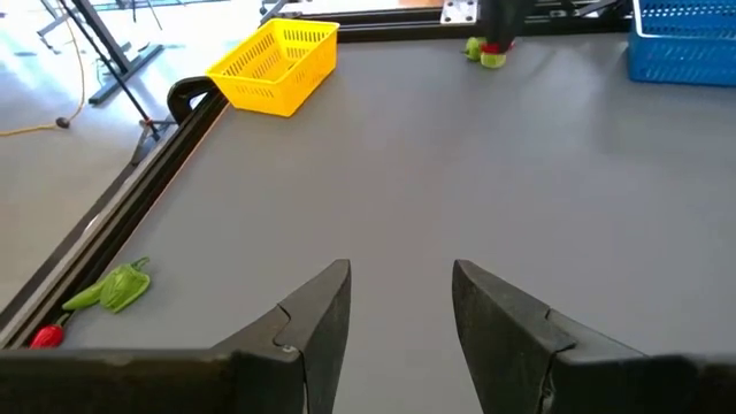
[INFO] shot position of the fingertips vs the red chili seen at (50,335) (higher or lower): higher
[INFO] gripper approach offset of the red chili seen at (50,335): 136 mm
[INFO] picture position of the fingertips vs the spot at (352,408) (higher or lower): higher
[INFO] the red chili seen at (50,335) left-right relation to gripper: left
